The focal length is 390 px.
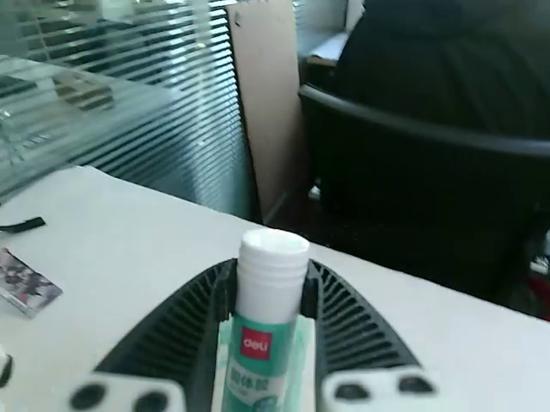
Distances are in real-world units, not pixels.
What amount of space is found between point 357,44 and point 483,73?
211 millimetres

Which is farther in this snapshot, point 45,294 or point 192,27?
point 192,27

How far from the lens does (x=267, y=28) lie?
1.030 metres

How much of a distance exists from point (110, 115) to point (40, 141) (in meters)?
0.158

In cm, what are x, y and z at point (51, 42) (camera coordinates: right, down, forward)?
(-37.1, -26.9, 66.2)

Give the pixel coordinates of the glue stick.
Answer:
[265,326]

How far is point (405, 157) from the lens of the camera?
0.680 metres

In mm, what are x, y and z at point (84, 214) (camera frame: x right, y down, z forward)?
(-314, 22, 662)

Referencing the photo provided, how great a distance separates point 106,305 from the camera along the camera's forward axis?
1.680ft

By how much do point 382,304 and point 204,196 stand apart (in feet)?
2.480

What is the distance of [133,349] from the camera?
89mm

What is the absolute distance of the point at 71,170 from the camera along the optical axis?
30.22 inches

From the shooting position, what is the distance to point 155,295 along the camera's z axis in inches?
20.81

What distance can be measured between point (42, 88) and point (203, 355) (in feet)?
2.388

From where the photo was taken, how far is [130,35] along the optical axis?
802 millimetres

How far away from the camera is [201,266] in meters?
0.570

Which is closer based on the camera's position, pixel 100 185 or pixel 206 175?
pixel 100 185

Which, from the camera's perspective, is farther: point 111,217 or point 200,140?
point 200,140
